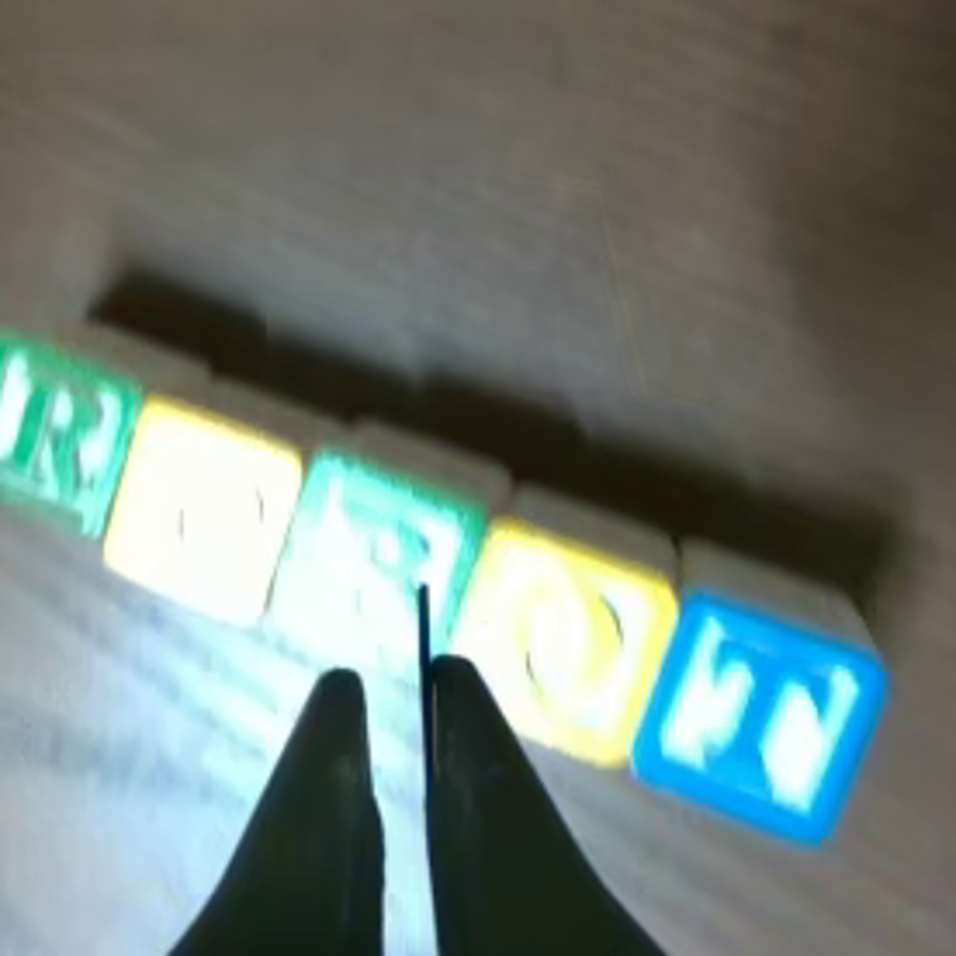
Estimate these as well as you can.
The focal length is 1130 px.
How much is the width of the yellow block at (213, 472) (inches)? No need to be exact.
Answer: 1 inch wide.
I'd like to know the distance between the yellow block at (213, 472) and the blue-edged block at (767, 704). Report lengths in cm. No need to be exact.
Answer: About 9 centimetres.
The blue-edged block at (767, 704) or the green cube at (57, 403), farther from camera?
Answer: The green cube is farther.
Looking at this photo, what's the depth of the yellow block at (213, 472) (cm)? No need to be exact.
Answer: About 18 centimetres.
